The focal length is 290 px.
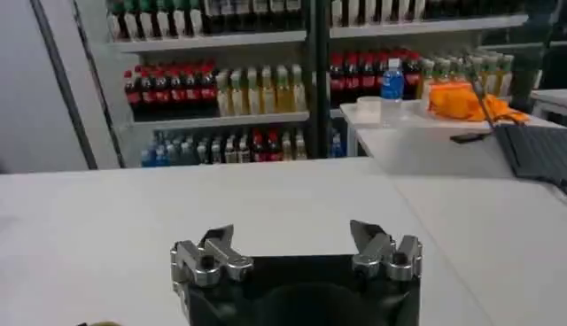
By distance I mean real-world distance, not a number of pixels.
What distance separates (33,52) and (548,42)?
9.207 feet

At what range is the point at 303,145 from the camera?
4.855ft

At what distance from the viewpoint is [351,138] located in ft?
4.175

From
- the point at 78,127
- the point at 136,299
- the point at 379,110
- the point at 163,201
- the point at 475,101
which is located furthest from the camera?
the point at 78,127

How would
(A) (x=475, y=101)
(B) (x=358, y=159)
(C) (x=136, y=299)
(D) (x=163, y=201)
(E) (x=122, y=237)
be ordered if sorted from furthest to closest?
(A) (x=475, y=101) → (B) (x=358, y=159) → (D) (x=163, y=201) → (E) (x=122, y=237) → (C) (x=136, y=299)

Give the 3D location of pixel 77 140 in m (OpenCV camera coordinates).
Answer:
(-1.499, -0.202, 2.079)

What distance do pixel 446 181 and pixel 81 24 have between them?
4.693ft

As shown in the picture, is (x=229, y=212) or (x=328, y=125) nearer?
(x=229, y=212)

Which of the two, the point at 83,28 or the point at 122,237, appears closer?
the point at 122,237

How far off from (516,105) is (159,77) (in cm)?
168.9

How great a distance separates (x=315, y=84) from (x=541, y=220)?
955 mm

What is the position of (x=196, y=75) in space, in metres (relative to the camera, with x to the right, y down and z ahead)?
(-0.426, -0.436, 1.375)

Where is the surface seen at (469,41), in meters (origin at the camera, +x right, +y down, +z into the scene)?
(1.006, -0.700, 1.595)

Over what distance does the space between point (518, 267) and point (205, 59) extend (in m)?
1.623

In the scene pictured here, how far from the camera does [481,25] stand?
1303mm

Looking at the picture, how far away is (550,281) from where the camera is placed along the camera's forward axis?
35.5 centimetres

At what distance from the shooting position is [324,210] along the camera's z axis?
0.527m

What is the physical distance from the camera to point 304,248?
1.435ft

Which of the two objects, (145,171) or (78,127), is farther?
(78,127)

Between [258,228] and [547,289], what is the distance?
386mm

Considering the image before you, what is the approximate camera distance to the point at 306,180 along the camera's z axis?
63.7 centimetres

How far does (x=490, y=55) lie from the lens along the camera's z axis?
54.82 inches

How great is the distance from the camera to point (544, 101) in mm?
1224
